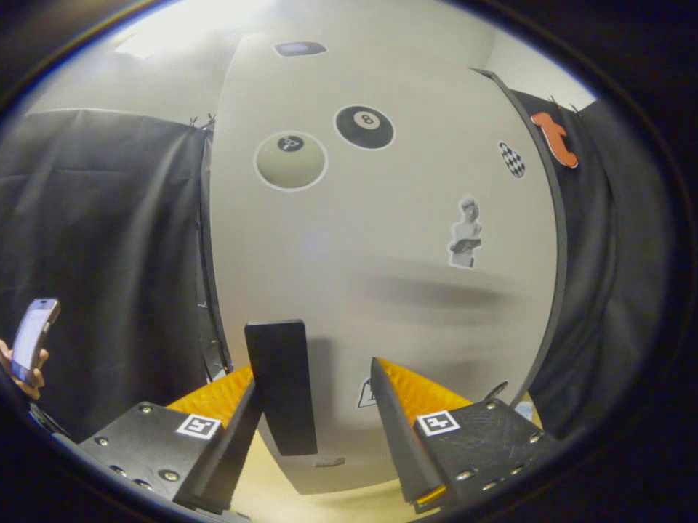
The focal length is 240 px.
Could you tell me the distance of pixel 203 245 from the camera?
2.675 feet

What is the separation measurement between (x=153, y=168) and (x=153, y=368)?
0.810 meters

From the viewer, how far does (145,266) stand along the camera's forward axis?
562 millimetres

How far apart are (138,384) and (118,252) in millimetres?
498

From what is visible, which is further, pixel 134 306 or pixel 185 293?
pixel 185 293

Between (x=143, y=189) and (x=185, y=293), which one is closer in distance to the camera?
(x=143, y=189)

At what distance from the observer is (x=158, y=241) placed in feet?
2.034

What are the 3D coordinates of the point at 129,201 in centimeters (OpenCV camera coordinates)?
(-68.4, -23.5, 49.2)

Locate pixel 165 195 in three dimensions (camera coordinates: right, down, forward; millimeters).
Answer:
(-646, -288, 638)

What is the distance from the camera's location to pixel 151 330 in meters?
0.555

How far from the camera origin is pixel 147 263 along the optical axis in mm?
574

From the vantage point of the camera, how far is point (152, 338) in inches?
21.66

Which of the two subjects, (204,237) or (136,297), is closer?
(136,297)

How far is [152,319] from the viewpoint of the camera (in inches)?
22.32

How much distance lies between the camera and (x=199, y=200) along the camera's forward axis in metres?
0.811

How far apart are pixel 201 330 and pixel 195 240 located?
42.8 cm

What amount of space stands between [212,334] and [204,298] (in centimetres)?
18.2
